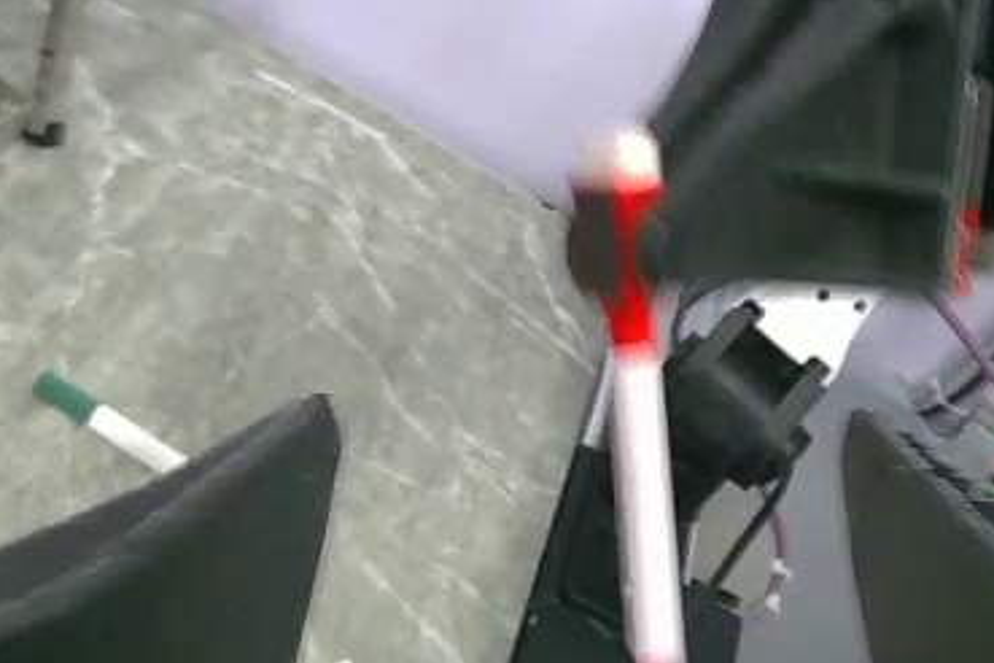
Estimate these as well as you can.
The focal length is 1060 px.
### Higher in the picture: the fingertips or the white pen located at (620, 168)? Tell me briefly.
The white pen located at (620, 168) is higher in the picture.

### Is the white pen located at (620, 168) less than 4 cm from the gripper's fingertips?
Nope

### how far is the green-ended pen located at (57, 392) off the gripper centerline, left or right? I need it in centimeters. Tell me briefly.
About 26.8 cm to the left, I think.

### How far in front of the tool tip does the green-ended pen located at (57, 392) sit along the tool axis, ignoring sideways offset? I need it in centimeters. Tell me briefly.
Close to 19.7 cm.

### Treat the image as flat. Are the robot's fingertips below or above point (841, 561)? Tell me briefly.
In the image, the robot's fingertips are above point (841, 561).

